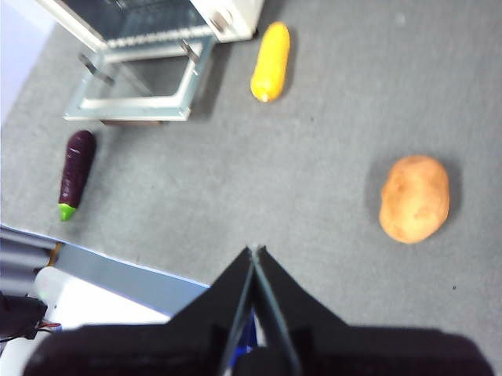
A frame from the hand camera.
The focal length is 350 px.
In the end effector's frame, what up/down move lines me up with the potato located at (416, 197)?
It's 6.1 cm down.

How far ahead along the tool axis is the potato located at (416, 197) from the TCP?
19.9 cm more.

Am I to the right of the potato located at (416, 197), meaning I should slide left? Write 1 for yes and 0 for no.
0

